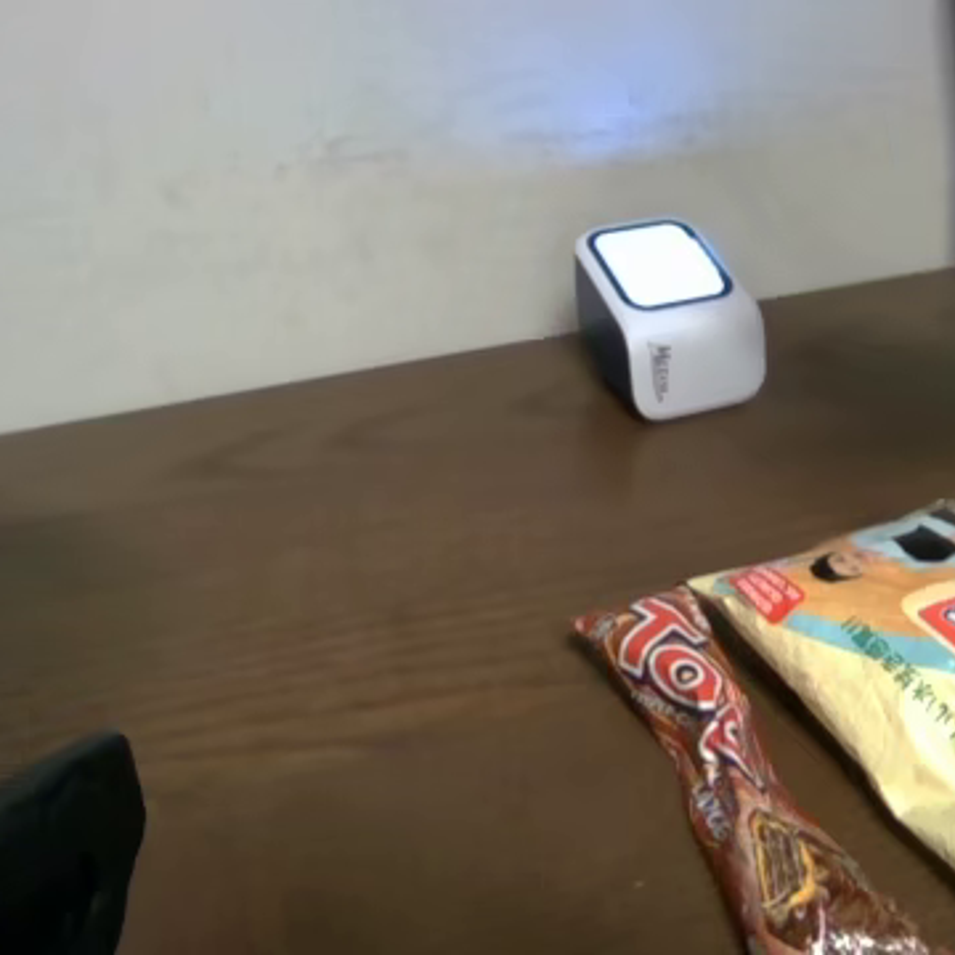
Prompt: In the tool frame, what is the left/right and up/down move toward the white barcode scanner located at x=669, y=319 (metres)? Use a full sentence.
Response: The sideways and vertical offset from the gripper's axis to the white barcode scanner located at x=669, y=319 is 0.07 m to the right and 0.06 m down.

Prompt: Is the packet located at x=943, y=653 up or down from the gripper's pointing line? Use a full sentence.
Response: To aim directly at the packet located at x=943, y=653, the end effector must shift, in its own frame, down.

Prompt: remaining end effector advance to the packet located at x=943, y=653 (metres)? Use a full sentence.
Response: Counting only the direction the gripper points, the packet located at x=943, y=653 is ahead of the jaw tips by 0.16 m.

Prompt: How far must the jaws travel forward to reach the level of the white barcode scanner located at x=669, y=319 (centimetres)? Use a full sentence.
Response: In the pointing direction, the distance still to close between the jaws and the white barcode scanner located at x=669, y=319 is 41 cm.

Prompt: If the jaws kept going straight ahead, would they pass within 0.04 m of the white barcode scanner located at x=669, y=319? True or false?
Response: false

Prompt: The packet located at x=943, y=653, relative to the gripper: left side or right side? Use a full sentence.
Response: Relative to the gripper, the packet located at x=943, y=653 is on the right.

